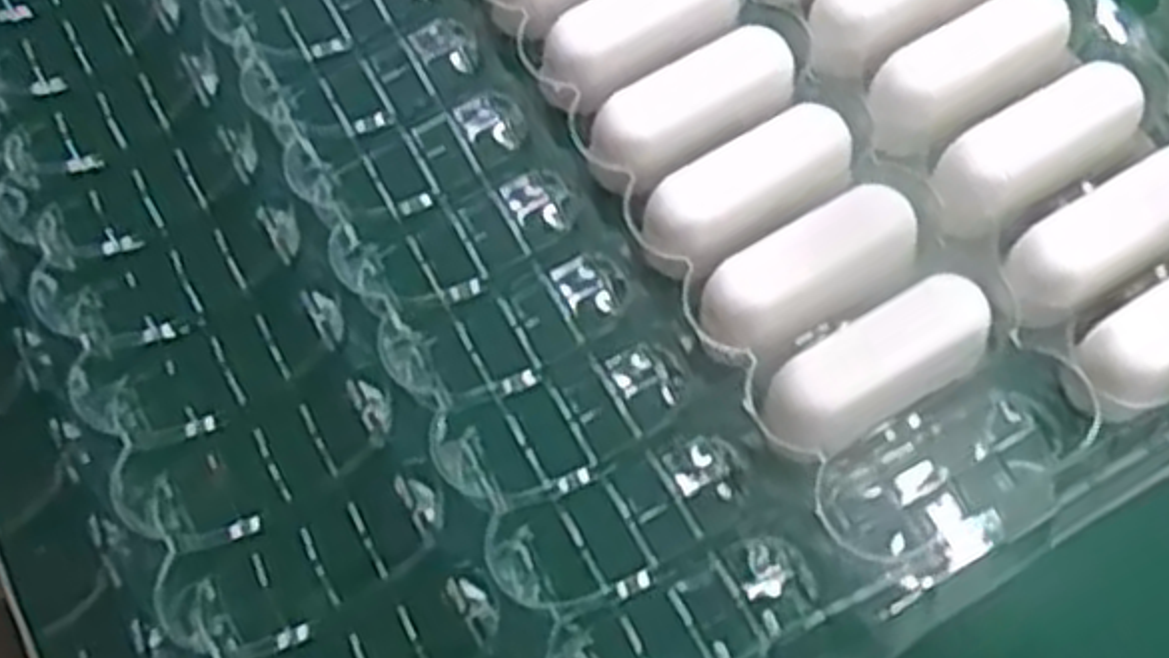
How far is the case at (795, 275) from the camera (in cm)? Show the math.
Edge pixels: (702, 336), (915, 214)
True span ~ 6.7 cm
Span in the image = sqrt((915 - 702)**2 + (336 - 214)**2) = 245 px
Focal length ~ 1340 px
Depth = focal length * true span / span in the image = 1340 * 6.7 / 245 = 36.6 cm
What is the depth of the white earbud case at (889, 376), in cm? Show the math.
Edge pixels: (767, 433), (988, 300)
True span ~ 6.8 cm
Span in the image = sqrt((988 - 767)**2 + (433 - 300)**2) = 258 px
Depth = focal length * true span / span in the image = 1340 * 6.8 / 258 = 35.3 cm
